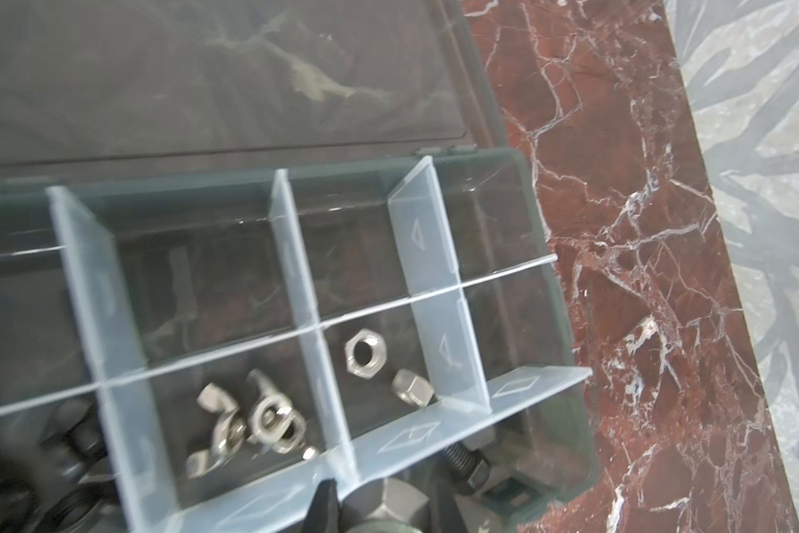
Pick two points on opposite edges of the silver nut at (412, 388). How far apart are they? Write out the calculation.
Physical size ≈ 2.5 cm
Opposite edges: (393, 378), (431, 399)
Apparent size = √((431 − 393)² + (399 − 378)²) = 43 px
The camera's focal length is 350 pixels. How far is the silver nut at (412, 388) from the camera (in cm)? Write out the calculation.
Depth = focal length × physical size / apparent size = 350 × 2.5 / 43 = 20.3 cm
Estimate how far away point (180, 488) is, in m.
0.166
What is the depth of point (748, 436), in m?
0.380
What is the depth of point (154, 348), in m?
0.168
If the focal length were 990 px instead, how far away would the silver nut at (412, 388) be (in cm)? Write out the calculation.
Depth = focal length × physical size / apparent size = 990 × 2.5 / 43 = 57.6 cm
